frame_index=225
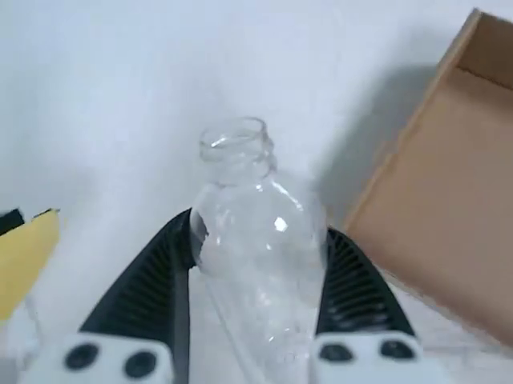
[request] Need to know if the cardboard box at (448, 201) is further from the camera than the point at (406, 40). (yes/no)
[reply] no
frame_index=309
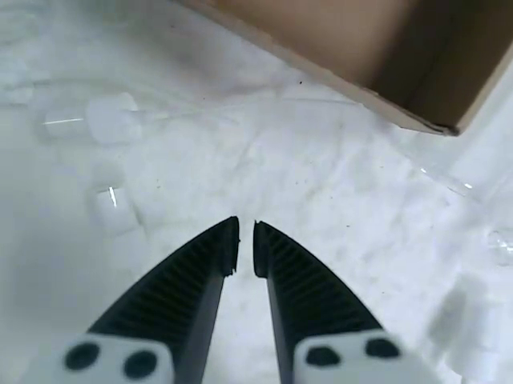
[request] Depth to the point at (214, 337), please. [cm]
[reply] 21.1 centimetres
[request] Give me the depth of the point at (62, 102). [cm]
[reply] 18.1 centimetres
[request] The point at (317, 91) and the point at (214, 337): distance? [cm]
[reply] 14.9 centimetres
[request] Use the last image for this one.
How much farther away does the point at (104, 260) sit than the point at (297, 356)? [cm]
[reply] 12.4 centimetres
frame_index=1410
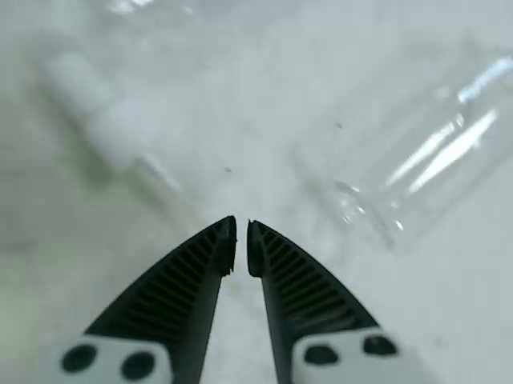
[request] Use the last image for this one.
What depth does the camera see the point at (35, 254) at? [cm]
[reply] 13.4 centimetres
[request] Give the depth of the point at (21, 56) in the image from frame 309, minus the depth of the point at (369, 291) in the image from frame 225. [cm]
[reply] 7.7 centimetres
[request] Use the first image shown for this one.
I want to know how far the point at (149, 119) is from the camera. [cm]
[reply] 27.7 centimetres
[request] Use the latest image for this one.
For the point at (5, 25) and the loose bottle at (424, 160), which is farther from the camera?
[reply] the loose bottle at (424, 160)
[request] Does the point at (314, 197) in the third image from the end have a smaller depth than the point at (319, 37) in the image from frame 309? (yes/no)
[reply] no
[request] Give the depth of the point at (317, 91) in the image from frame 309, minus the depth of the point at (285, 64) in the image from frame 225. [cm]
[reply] -9.5 centimetres
